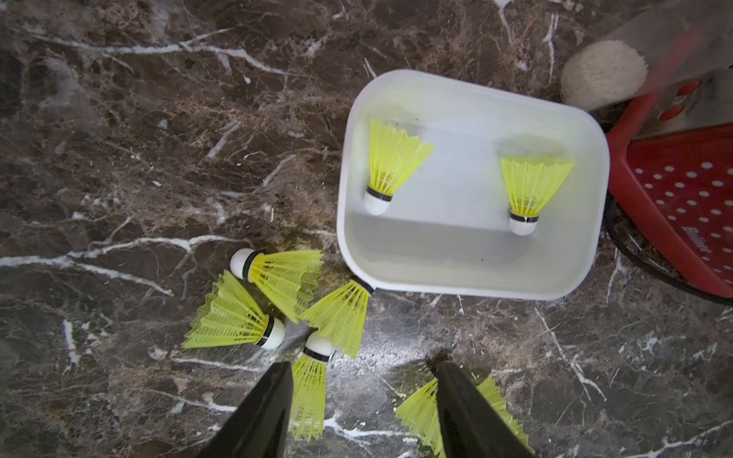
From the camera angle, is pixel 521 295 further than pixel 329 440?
No

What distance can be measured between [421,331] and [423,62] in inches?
10.70

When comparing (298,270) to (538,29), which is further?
(538,29)

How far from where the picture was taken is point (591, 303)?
327mm

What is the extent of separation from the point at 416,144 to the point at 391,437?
30.4cm

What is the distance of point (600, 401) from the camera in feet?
1.123

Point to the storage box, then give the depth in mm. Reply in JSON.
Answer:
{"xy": [456, 287], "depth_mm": 219}

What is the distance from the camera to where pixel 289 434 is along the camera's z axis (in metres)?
0.275

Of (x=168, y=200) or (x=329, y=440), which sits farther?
(x=329, y=440)

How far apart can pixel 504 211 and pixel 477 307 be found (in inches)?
4.27

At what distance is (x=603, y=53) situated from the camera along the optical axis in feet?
0.862

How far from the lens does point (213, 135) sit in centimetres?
23.7

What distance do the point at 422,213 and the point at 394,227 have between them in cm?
3.3

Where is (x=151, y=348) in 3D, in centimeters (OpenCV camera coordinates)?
(-20.2, 10.7, 24.4)

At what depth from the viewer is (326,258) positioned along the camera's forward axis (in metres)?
0.265

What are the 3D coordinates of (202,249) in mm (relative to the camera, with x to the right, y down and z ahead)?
(-153, 18, 244)

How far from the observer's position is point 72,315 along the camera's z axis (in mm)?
231

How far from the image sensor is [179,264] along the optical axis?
0.242 metres
